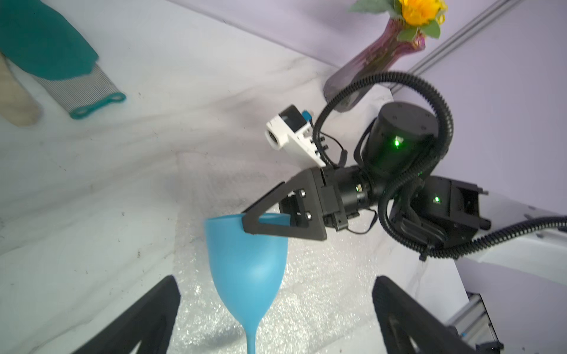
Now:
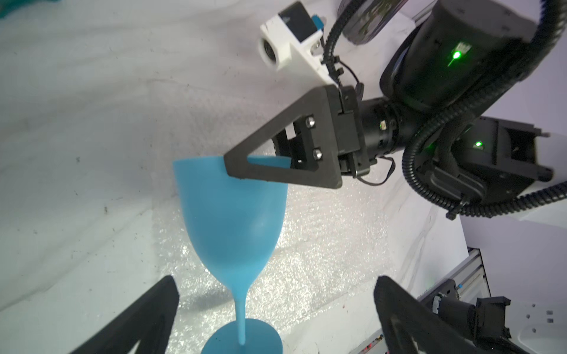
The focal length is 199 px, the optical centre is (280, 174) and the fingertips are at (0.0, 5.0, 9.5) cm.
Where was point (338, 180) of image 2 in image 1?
[324, 234]
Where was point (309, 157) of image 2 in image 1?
[302, 217]
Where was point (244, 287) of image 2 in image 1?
[254, 323]
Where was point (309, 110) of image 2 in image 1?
[300, 185]
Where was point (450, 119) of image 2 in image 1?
[404, 183]
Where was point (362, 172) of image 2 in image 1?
[342, 226]
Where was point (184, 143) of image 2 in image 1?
[202, 199]
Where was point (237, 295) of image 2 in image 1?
[248, 330]
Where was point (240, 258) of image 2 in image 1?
[250, 298]
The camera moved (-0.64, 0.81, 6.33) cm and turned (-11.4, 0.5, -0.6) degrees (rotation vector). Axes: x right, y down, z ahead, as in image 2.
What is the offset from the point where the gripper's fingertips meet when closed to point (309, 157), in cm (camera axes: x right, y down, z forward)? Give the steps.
In image 1: (302, 217)
Lens distortion: small, but non-square pixels can throw off triangulation
Depth ~ 14.2 cm
Right of the camera = (x - centre x) * depth / focal length = (309 - 280) * 14.2 / 199 = 2.1 cm
Down from the camera = (y - centre y) * depth / focal length = (157 - 174) * 14.2 / 199 = -1.2 cm
From the fingertips = (right, down, depth) - fingertips = (2.1, -1.2, 14.2) - (0.0, 5.0, 9.5) = (2.1, -6.2, 4.7) cm
Between the fingers? no
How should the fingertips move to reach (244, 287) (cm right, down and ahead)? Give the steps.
In image 1: (254, 323)
Lens distortion: small, but non-square pixels can throw off triangulation
Depth ~ 16.3 cm
Right of the camera ~ -2.9 cm
Down from the camera ~ 8.7 cm
From the fingertips = (right, down, depth) - fingertips = (-2.9, 8.7, 16.3) - (0.0, 5.0, 9.5) = (-2.9, 3.7, 6.8) cm
Between the fingers? no
